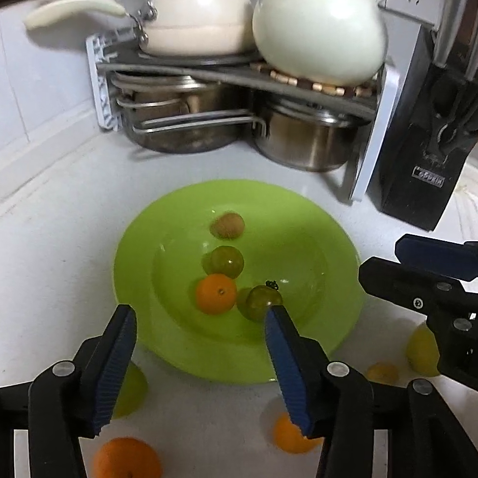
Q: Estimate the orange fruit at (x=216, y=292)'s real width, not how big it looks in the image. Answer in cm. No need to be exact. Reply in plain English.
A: Maybe 3 cm.
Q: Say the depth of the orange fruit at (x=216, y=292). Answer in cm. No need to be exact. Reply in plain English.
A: Roughly 22 cm.
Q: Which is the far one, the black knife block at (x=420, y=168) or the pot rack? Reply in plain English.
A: The pot rack, by depth.
